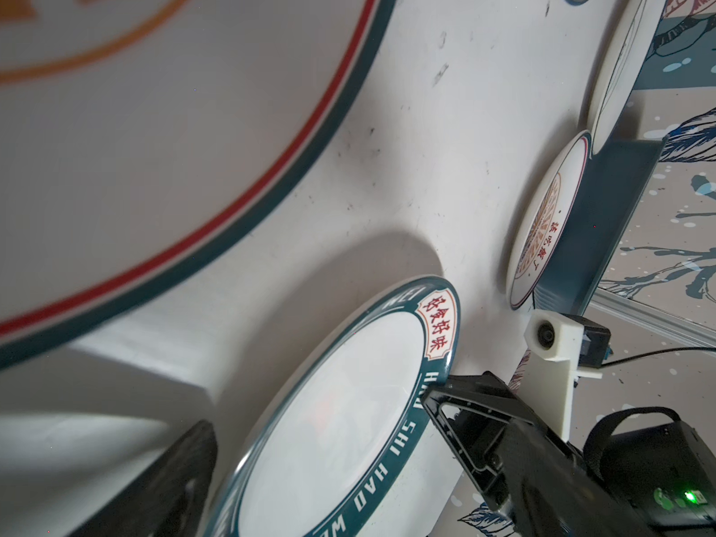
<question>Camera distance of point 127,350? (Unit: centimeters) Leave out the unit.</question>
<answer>7.3</answer>
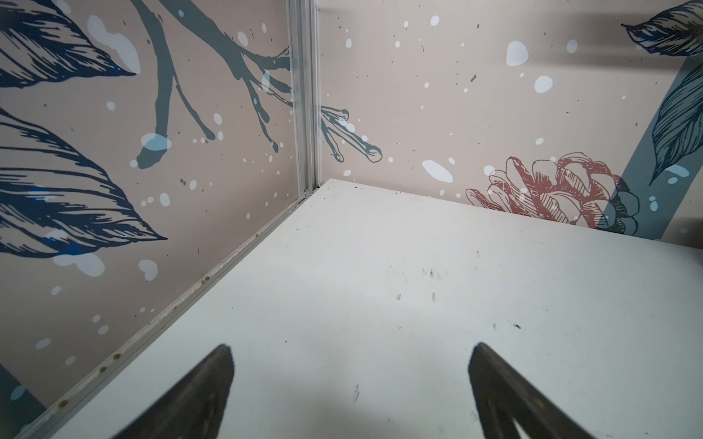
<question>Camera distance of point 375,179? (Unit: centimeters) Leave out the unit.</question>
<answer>53.4</answer>
